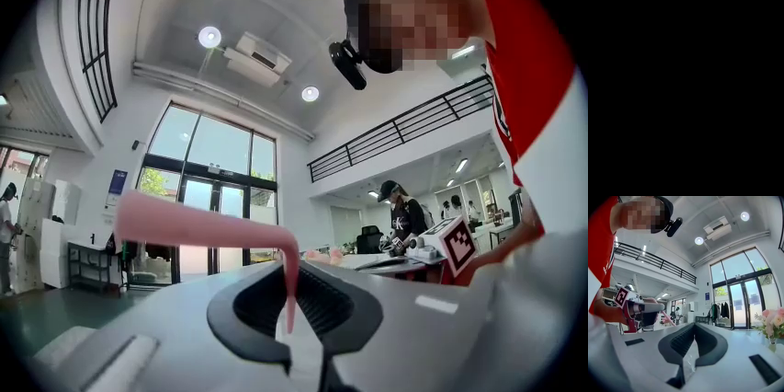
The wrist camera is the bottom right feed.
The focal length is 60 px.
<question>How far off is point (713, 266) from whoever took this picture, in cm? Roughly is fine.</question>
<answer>382</answer>
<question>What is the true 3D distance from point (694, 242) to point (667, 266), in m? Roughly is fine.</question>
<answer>2.86</answer>
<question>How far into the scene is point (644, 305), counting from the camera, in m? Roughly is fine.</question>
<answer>0.19</answer>
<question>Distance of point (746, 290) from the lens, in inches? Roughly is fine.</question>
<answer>77</answer>
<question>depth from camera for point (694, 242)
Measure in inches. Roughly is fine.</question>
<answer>138</answer>
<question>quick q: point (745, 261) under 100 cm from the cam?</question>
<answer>nope</answer>
